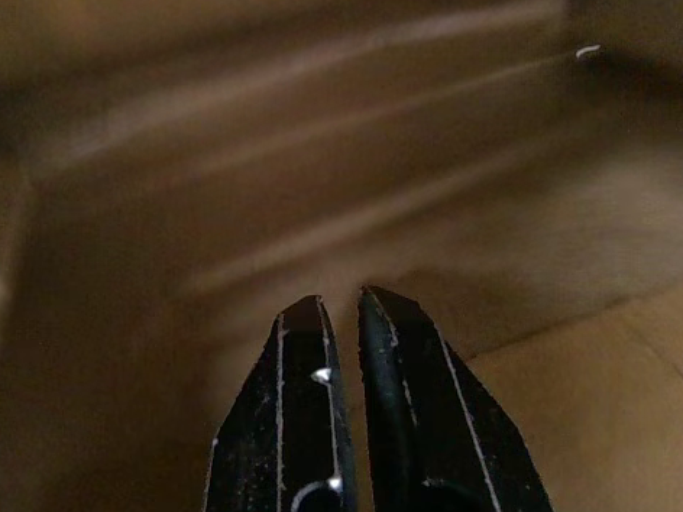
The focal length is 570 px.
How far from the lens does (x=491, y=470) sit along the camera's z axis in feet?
0.213

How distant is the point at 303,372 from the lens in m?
0.074

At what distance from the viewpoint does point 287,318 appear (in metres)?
0.087

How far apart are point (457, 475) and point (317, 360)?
2.3 cm

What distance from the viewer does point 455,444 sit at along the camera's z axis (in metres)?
0.066

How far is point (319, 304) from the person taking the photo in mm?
97

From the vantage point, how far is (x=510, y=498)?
63 millimetres

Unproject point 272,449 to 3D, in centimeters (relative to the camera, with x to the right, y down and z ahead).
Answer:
(-0.8, 2.2, 6.4)

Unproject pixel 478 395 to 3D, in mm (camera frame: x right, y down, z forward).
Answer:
(18, 18, 77)

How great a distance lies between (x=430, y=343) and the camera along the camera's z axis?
0.084m

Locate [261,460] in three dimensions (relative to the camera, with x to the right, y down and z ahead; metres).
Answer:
(-0.009, 0.023, 0.063)

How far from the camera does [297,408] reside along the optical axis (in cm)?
6.9

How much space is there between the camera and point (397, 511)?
0.228ft
